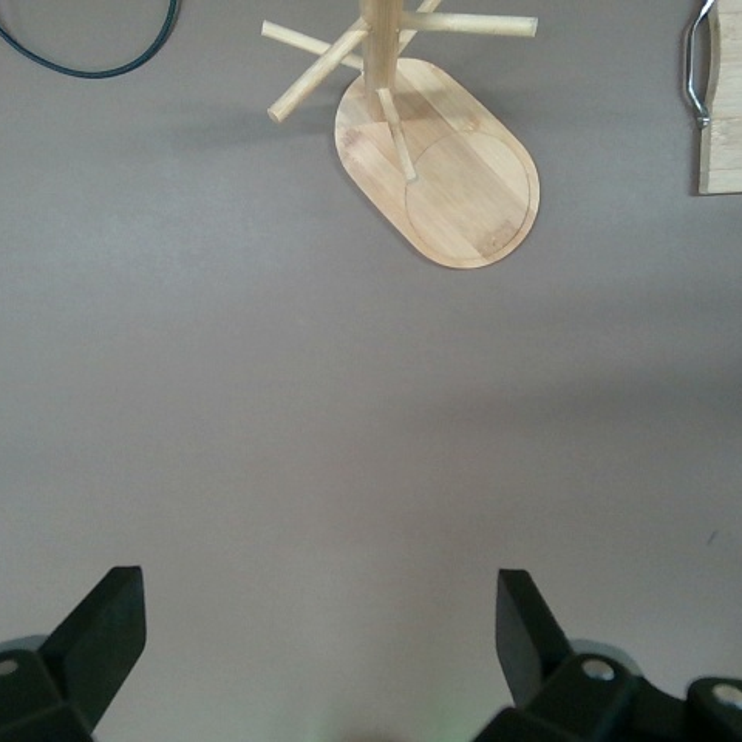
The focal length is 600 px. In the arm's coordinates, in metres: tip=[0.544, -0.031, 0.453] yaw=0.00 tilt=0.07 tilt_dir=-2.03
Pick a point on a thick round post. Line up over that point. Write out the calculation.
Thick round post: at (381, 65)
Going straight down, the gripper lands at: (360, 372)
Error right in the picture ≈ 0.024 m
Error up in the picture ≈ 0.235 m
Picture right, in the arm's axes = (cos(yaw), sin(yaw)) = (cos(0.00), sin(0.00)) = (1.000, 0.000)
Picture up, in the arm's axes = (-sin(yaw), cos(yaw)) = (0.000, 1.000)
Move = error right · picture right + error up · picture up = 0.024 · (1.000, 0.000) + 0.235 · (0.000, 1.000) = (0.024, 0.235) m
Target = tip + move = (0.544, -0.031) + (0.024, 0.235) = (0.568, 0.204) m
Distance to move = √(0.024² + 0.235²) = 0.236 m
Lined up already (within 0.02 m)? 0.236 ≥ 0.02, so no
